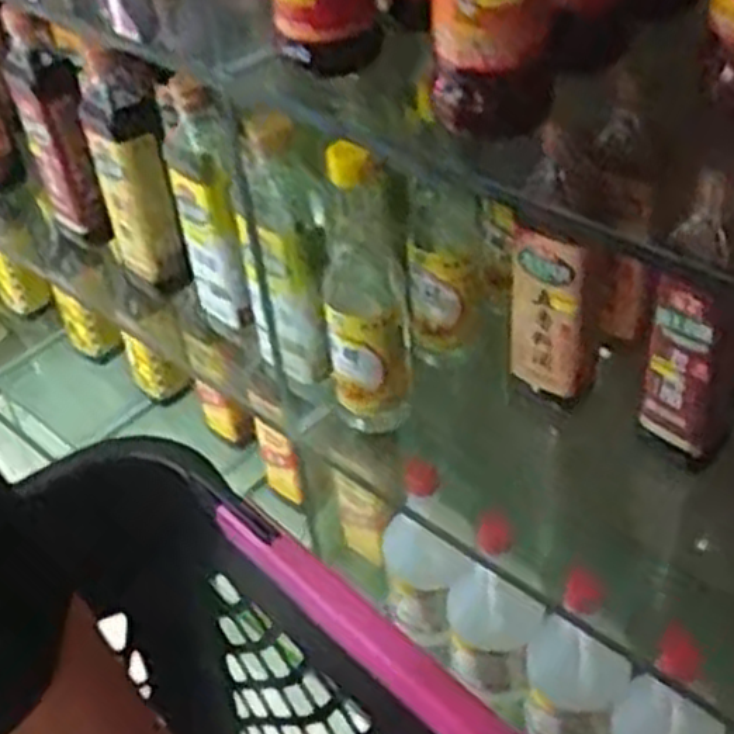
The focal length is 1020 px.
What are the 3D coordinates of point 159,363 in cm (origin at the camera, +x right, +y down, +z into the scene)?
(-25.0, -0.4, 124.6)

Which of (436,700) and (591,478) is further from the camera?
(591,478)

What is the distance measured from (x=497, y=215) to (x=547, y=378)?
0.136 meters

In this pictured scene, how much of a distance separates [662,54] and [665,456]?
306 millimetres

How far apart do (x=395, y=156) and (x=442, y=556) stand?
0.377 metres

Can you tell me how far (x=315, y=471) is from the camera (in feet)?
3.442

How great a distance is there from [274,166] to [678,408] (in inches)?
13.46

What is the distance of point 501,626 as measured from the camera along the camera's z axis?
36.17 inches

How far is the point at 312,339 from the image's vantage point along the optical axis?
31.82 inches

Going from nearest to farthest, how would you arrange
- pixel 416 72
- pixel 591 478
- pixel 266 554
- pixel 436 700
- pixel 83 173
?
pixel 436 700 → pixel 266 554 → pixel 416 72 → pixel 591 478 → pixel 83 173

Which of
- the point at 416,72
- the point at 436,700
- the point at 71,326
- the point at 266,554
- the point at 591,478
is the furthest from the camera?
the point at 71,326

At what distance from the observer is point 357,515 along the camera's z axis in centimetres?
102.4

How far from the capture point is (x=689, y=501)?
0.779m

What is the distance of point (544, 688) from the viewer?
2.940 feet

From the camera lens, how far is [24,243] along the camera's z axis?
1.240 metres

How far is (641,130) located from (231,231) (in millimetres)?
319

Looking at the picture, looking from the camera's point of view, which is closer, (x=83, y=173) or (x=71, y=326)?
(x=83, y=173)

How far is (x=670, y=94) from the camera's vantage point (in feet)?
2.083

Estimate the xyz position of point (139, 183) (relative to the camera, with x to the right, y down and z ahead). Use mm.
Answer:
(-195, -158, 885)

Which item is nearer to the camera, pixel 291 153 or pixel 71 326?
pixel 291 153

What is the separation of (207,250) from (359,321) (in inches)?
6.95

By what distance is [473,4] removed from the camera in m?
0.477

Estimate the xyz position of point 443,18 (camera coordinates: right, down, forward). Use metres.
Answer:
(0.038, -0.173, 0.504)
